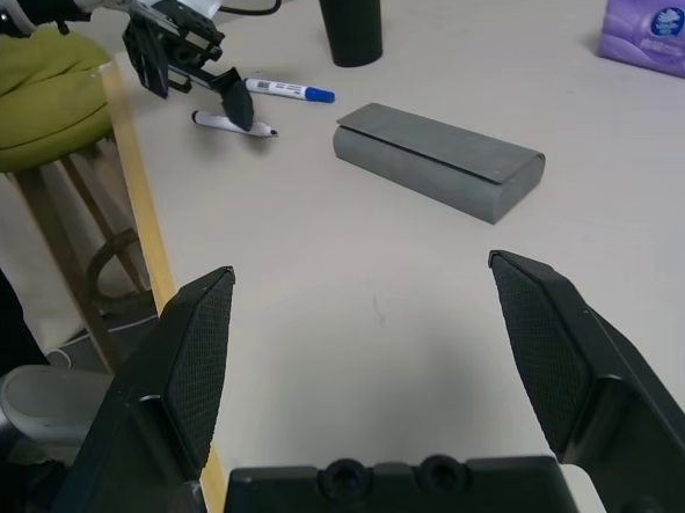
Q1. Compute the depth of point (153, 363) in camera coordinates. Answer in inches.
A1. approximately 3.4 inches

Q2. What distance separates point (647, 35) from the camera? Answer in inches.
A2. approximately 15.7 inches

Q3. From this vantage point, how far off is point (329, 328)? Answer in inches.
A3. approximately 10.1 inches

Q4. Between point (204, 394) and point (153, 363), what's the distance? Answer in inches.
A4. approximately 0.7 inches

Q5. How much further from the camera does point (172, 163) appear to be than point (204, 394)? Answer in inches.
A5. approximately 13.3 inches

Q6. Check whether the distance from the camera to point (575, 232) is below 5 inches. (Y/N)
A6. N

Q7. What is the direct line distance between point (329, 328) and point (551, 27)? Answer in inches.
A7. approximately 18.5 inches

